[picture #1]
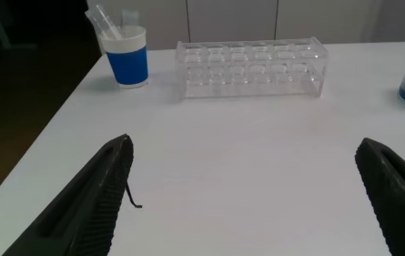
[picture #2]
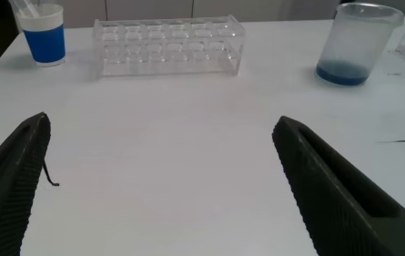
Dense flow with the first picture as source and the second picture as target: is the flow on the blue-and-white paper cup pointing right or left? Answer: left
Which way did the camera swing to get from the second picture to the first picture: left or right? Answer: left
